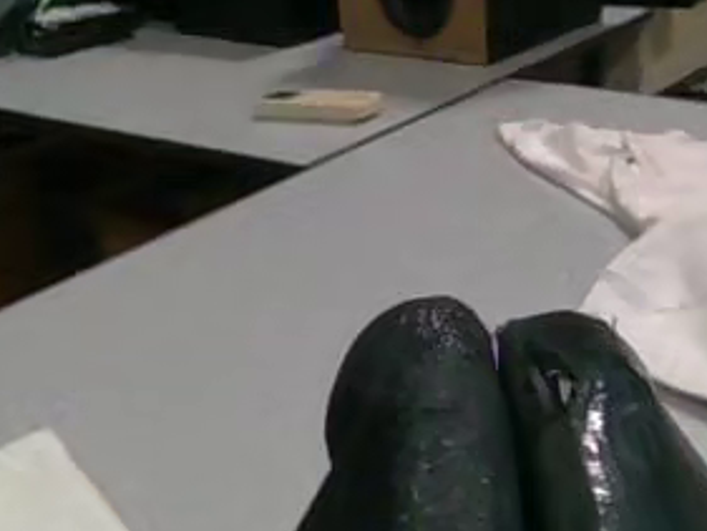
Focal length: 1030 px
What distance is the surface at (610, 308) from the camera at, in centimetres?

Approximately 57.1 cm

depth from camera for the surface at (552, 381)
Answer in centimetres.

Approximately 7.7 cm

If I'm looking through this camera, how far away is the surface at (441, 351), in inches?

Approximately 3.1 in

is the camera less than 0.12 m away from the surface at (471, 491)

Yes

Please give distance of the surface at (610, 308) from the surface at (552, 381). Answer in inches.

Approximately 20.1 in

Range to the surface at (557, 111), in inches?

Approximately 36.6 in

